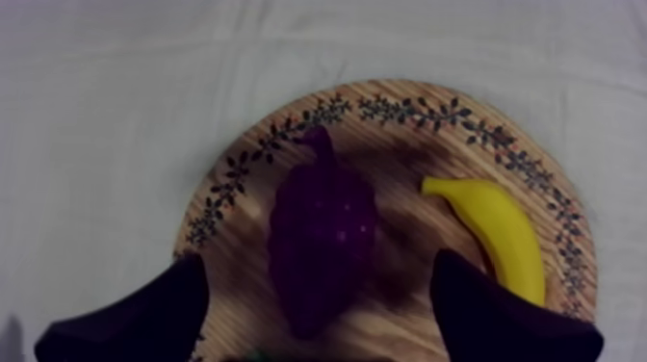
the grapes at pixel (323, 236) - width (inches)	2.5
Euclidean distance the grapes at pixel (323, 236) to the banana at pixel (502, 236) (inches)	4.3
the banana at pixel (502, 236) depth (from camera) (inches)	8.4
